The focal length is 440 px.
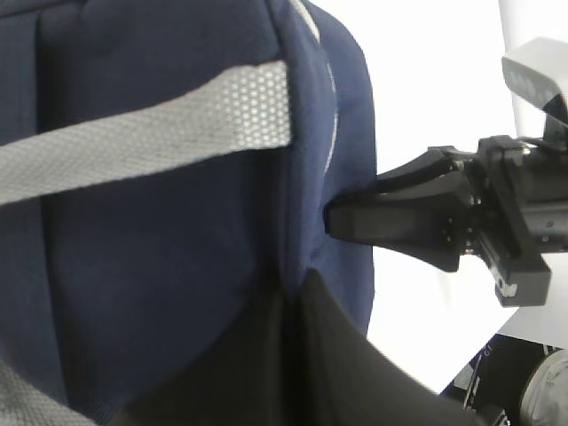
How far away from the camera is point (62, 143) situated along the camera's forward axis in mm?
99

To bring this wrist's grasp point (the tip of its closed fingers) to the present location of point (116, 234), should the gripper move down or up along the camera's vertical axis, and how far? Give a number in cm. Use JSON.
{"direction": "up", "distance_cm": 2.2}

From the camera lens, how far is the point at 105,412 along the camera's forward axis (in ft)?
0.410

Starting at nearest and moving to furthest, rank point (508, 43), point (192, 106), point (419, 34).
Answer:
1. point (192, 106)
2. point (419, 34)
3. point (508, 43)

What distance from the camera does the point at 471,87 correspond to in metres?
0.655

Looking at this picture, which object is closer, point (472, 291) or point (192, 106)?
point (192, 106)

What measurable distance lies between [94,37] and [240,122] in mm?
48

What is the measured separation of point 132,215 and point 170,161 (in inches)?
0.90

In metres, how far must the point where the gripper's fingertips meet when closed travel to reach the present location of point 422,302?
0.473

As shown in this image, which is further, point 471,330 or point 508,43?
point 508,43

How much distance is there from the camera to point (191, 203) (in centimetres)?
11.0

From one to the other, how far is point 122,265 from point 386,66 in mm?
470

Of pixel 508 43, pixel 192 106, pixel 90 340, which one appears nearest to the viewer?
pixel 192 106

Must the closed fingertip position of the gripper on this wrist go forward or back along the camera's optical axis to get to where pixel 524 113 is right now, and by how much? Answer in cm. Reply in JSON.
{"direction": "forward", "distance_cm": 62.5}

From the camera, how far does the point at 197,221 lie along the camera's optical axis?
11.2cm

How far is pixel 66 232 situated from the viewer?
115 millimetres

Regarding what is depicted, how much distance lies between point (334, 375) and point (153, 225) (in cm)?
6.4

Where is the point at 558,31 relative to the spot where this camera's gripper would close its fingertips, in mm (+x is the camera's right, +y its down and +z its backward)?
(424, -290, -562)

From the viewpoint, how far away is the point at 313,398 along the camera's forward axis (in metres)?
0.068

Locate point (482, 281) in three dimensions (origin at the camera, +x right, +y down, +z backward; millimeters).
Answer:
(295, 125, -654)

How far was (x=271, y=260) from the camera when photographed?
111 millimetres

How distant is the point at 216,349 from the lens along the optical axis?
0.251ft

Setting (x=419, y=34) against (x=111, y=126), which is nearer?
(x=111, y=126)

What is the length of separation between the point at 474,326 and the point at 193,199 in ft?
2.063

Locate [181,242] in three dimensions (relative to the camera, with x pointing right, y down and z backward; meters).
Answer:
(-0.027, 0.012, -0.113)

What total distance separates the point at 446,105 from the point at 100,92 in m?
0.575

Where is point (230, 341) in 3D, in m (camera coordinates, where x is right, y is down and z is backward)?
(-0.010, 0.026, -0.079)
